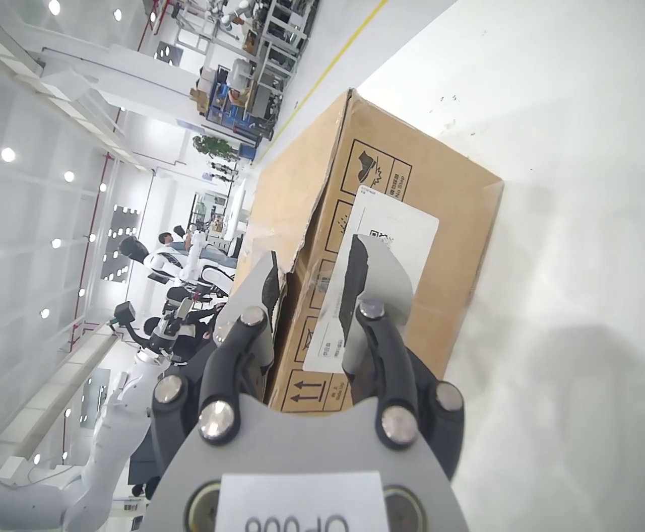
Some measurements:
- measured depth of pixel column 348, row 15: 99 inches
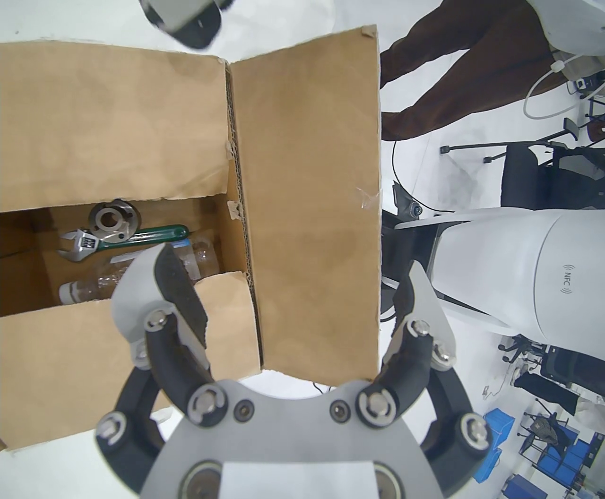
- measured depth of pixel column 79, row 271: 11 inches
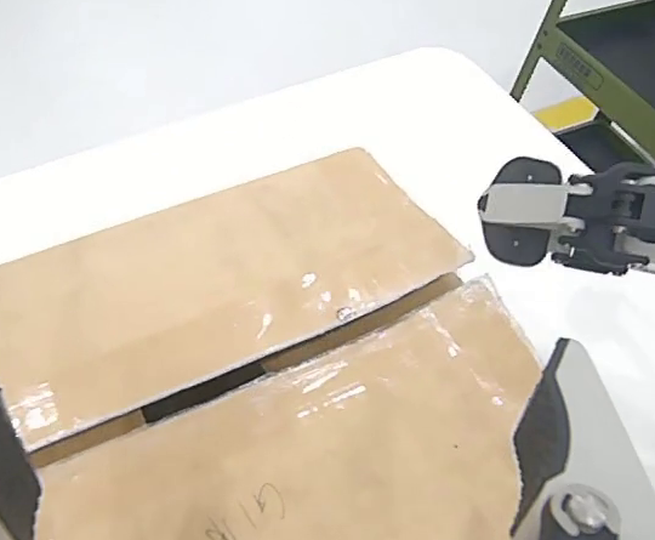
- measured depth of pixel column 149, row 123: 61 inches
